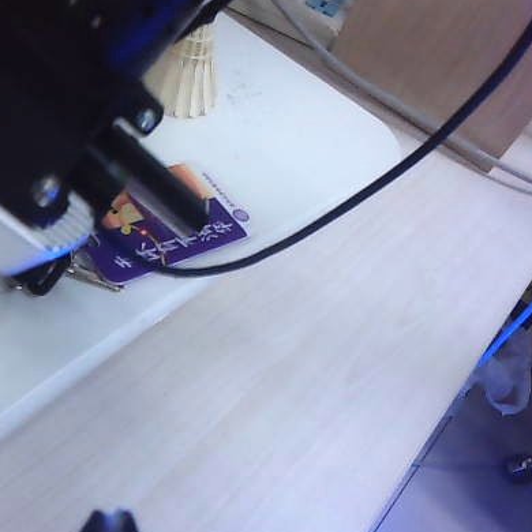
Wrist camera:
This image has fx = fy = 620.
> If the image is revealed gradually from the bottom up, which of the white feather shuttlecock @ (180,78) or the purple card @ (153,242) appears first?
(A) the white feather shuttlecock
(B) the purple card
B
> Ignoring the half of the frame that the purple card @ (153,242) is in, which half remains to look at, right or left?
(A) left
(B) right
B
